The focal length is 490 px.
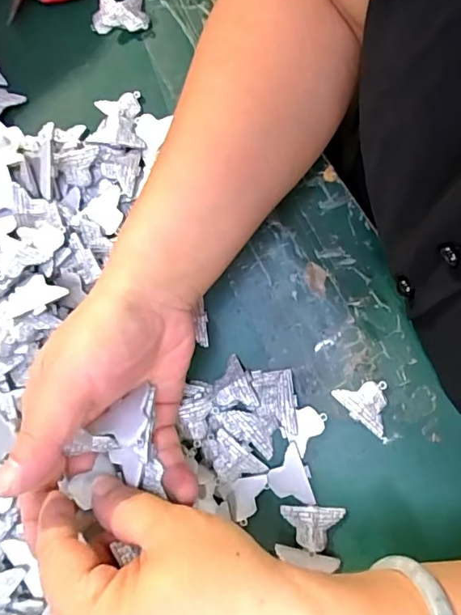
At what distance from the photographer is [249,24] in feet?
0.81

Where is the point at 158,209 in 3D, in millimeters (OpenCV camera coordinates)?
(-36, -50, 248)

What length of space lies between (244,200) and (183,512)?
15.4 cm

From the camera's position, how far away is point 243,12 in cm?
24.8

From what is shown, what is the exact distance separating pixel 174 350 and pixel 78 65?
22.0 centimetres

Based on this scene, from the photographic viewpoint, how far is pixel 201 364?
12.05 inches

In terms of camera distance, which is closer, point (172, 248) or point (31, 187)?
point (172, 248)

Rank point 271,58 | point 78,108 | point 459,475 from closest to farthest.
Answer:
point 271,58, point 459,475, point 78,108

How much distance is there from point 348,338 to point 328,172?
0.11 meters

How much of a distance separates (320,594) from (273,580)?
20 mm

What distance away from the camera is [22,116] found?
0.34 meters

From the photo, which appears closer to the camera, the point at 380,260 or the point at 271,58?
the point at 271,58

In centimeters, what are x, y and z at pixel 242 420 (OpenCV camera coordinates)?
(0.8, 6.5, 29.2)

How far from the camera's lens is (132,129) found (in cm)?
32.3

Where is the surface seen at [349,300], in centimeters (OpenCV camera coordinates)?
(7.3, -0.5, 29.3)

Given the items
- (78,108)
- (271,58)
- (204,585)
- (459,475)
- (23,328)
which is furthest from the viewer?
(78,108)

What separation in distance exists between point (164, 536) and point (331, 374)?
132 mm

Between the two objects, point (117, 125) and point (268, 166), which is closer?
point (268, 166)

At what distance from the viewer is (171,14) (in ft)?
1.09

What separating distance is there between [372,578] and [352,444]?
8.2 centimetres

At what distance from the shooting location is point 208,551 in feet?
0.66

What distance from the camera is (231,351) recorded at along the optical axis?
0.31 meters

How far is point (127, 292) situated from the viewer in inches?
9.35
